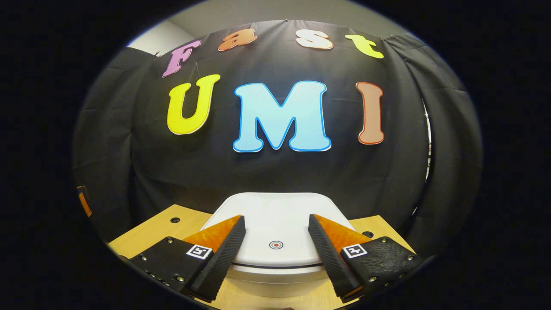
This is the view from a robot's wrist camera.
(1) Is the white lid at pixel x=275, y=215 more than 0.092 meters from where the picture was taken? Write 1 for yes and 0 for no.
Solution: 1
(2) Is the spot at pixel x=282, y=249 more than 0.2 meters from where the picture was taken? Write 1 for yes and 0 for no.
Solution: 0
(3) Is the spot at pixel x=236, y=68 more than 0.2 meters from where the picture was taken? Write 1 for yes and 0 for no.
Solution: 1
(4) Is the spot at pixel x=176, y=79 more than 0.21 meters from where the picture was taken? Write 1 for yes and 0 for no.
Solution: 1
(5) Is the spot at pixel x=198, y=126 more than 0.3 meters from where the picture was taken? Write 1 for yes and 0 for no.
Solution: 1
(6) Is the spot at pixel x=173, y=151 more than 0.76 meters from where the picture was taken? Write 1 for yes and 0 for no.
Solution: 0
